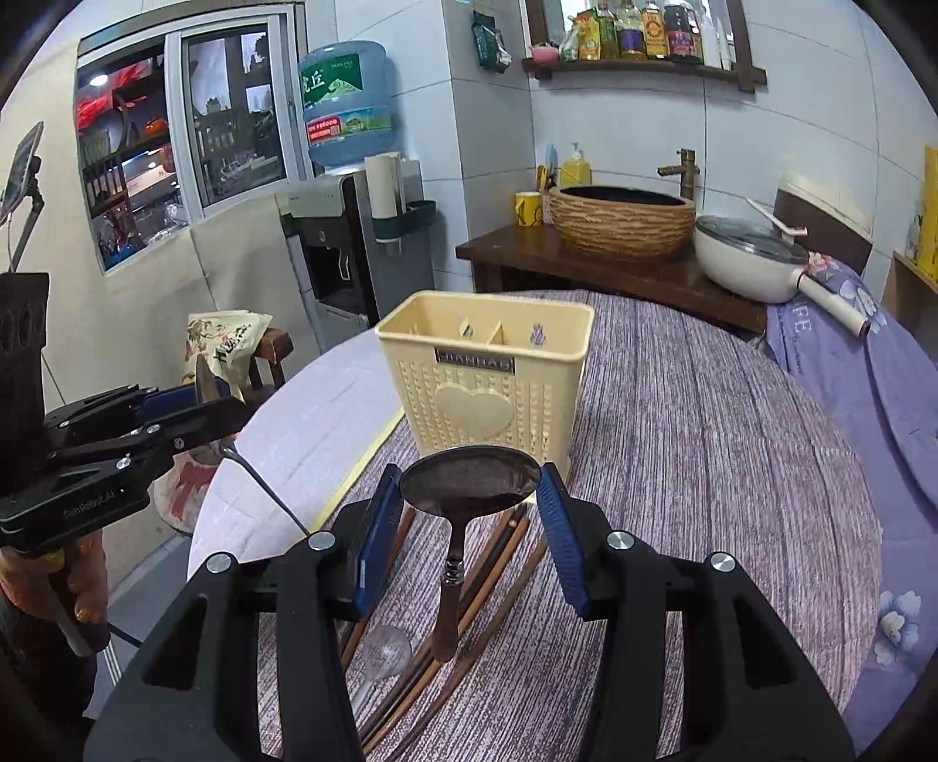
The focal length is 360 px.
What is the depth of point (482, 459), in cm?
11.7
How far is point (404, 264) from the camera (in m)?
1.036
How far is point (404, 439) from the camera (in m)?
0.373
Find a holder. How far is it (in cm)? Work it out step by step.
Position in the image: (487, 376)
Opposite edges: (386, 362), (580, 391)
Size in the image = √((580 − 386)² + (391 − 362)²) = 196 px
Real size ≈ 13.4 cm
Distance = focal length × real size / size in the image = 360 × 13.4 / 196 = 24.6 cm
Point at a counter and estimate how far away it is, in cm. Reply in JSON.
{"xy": [704, 440], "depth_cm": 31.7}
